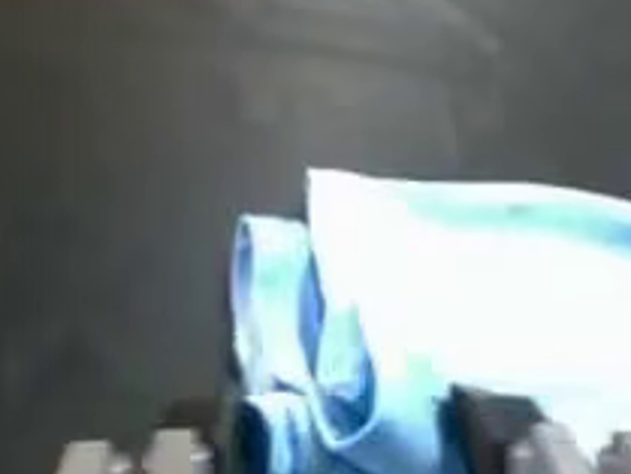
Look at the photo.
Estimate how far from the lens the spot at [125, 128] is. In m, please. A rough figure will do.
0.33 m.
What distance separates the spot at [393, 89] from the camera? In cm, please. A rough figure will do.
38 cm.
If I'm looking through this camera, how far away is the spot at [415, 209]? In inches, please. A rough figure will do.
11 in.
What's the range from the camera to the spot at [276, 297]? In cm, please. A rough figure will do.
26 cm.
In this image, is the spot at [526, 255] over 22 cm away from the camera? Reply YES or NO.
YES.
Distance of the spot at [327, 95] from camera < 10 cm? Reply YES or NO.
NO.
